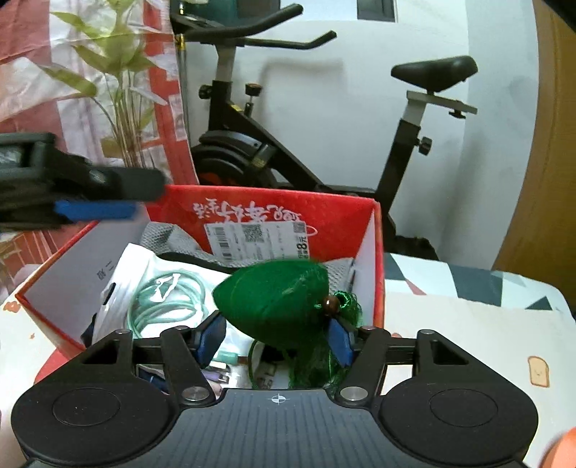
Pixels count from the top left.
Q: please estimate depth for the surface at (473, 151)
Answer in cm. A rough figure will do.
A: The camera is 66 cm from the surface at (473, 151).
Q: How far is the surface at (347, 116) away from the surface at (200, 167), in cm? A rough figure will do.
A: Around 59 cm, point to point.
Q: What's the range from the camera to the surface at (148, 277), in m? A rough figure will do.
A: That's 0.23 m.
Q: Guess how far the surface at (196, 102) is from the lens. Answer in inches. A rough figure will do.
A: Looks like 38 in.
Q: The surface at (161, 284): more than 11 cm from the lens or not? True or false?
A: True.
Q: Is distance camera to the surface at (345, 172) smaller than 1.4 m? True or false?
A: True.
